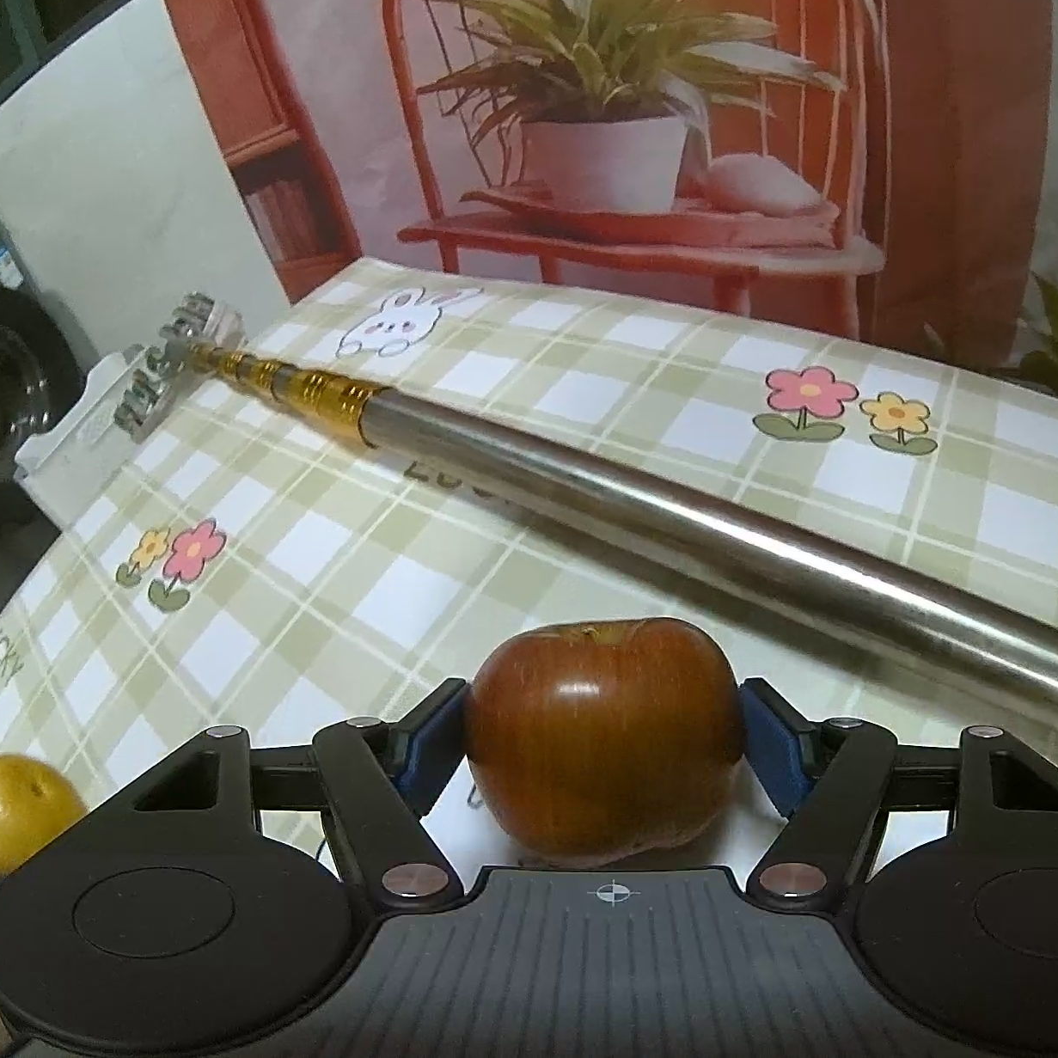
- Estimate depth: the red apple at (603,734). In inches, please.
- About 4.3 inches.
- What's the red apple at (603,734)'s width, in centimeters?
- About 5.4 centimeters.
